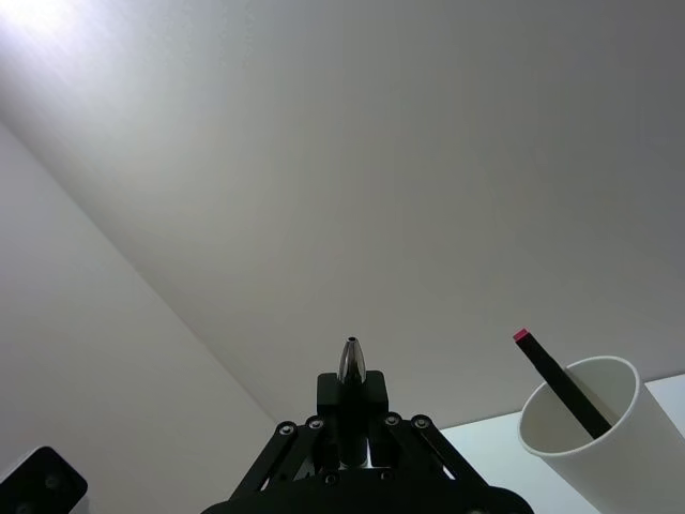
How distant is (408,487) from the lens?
10.4cm

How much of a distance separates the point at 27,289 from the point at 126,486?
1.104 ft

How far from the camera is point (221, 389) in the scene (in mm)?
791

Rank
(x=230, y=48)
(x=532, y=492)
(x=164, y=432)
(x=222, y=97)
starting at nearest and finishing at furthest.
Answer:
(x=532, y=492)
(x=230, y=48)
(x=222, y=97)
(x=164, y=432)

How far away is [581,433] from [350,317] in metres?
0.347

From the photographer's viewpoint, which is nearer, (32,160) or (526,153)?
(526,153)

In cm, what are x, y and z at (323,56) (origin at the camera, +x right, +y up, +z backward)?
(-1.6, 20.1, -42.0)

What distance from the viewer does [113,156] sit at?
70.7 cm

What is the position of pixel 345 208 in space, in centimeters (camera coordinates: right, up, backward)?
(0.7, 6.0, -51.3)

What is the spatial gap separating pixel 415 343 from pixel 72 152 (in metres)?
0.707

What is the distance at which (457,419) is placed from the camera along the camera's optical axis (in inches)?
23.42

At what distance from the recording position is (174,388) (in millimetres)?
732

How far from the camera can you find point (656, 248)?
13.66 inches

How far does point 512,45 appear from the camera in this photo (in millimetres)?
329

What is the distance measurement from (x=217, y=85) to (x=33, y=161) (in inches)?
18.37

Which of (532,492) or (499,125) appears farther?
(532,492)

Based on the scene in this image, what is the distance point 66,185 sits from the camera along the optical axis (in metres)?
0.775

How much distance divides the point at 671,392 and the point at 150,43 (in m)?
0.686

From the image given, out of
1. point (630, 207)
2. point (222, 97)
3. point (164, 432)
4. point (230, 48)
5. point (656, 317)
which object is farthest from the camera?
point (164, 432)

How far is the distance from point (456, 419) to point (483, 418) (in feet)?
0.143

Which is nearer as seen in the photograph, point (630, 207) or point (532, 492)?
point (630, 207)

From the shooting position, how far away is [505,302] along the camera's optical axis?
457mm

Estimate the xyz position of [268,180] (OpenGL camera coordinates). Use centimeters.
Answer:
(-9.3, 10.0, -55.1)
